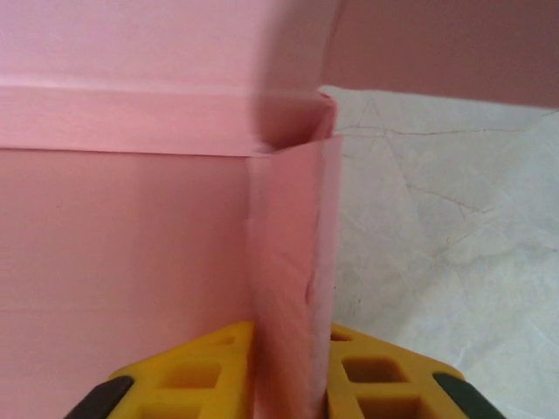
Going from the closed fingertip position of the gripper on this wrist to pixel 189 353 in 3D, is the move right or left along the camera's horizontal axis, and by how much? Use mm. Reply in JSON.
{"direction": "left", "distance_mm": 20}

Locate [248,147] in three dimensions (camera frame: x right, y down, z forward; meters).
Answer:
(-0.007, -0.017, 0.091)

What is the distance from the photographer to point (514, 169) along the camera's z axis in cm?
10.7

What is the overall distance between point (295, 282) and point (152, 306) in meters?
0.049

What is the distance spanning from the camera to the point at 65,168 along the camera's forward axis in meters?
0.090

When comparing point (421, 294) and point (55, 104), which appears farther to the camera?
point (421, 294)

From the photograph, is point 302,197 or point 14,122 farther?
point 14,122

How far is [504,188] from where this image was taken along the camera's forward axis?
0.350 feet

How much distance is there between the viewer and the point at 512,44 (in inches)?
4.12

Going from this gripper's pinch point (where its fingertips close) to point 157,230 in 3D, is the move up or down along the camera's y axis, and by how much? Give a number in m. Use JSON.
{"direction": "up", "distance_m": 0.030}

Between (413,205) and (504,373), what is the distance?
0.208 feet

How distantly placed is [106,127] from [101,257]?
0.034m

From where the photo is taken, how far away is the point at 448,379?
6.1cm

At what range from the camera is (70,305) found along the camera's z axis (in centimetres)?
9.1

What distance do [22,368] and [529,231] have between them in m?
0.154

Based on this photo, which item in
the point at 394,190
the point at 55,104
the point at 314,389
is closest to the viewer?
the point at 314,389

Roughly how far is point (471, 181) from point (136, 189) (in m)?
0.099

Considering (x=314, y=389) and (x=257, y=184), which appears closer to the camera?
(x=314, y=389)

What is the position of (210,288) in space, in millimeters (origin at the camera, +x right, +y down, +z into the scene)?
(-18, 22, 95)

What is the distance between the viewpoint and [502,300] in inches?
4.27

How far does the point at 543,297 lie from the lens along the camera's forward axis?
11.0 centimetres

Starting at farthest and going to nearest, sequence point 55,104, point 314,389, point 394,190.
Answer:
point 394,190, point 55,104, point 314,389

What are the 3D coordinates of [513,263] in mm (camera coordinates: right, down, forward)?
(76, 17, 108)

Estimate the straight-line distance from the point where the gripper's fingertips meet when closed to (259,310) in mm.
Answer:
10

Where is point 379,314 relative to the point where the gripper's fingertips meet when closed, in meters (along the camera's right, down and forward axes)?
(0.030, -0.004, 0.011)

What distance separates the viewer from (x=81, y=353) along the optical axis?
0.092m

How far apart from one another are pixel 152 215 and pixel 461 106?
0.096 metres
